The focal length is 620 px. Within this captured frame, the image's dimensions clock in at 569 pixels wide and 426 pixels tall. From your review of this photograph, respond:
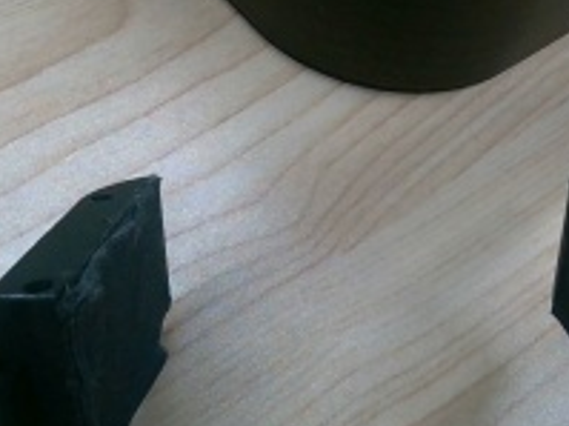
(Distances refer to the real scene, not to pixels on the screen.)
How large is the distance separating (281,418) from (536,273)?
0.189ft

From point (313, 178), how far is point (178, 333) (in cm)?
4.1

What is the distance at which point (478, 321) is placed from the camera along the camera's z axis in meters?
0.113

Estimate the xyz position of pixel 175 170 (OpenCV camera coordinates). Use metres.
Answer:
(-0.021, -0.008, 0.124)

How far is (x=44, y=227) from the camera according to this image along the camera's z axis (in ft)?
0.378

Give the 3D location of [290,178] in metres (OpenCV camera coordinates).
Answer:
(0.001, -0.007, 0.125)

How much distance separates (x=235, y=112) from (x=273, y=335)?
0.050 m

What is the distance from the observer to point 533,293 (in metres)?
0.117

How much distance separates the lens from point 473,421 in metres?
0.103

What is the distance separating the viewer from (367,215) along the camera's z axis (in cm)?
12.2

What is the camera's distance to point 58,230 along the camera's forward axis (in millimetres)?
82

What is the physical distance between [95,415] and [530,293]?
8.3 cm

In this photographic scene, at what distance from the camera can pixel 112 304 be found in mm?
79

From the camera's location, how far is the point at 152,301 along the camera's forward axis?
93 millimetres

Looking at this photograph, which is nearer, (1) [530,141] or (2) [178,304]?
(2) [178,304]

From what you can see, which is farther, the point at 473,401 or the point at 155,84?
the point at 155,84
